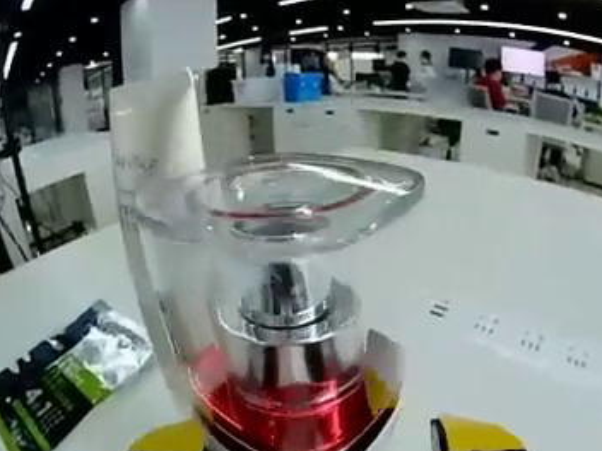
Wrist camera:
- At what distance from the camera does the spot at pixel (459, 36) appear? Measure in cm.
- 458.4 cm
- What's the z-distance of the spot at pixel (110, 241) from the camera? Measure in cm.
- 46.0 cm
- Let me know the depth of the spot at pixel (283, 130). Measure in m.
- 2.886 m
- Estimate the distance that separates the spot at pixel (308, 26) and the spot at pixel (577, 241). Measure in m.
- 5.832 m
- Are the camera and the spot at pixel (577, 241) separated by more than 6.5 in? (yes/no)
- Yes
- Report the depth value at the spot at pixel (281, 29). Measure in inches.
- 207.5 in
